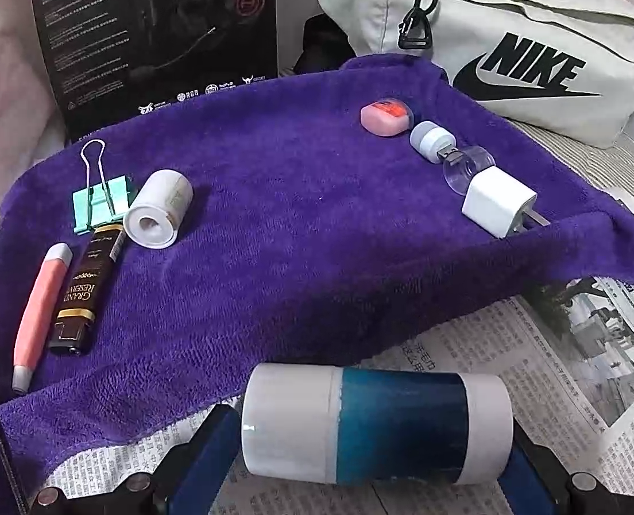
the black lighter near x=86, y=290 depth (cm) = 14.3
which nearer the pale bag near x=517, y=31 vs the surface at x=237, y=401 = surface at x=237, y=401
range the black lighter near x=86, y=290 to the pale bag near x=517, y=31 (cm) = 34.5
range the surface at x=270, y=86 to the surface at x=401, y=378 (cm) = 23.0
